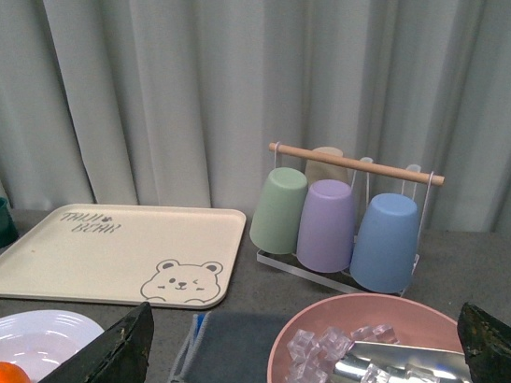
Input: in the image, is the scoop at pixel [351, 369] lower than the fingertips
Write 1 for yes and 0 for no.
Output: 1
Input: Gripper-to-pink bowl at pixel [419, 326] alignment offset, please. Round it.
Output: right: 6 in, down: 8 in
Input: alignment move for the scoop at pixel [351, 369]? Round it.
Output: right: 3 in, down: 8 in
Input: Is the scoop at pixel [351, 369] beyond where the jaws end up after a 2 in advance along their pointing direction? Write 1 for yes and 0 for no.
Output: 1
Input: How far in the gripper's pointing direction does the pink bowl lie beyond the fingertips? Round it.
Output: ~8 in
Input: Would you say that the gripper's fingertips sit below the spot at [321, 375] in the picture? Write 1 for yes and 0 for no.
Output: 0
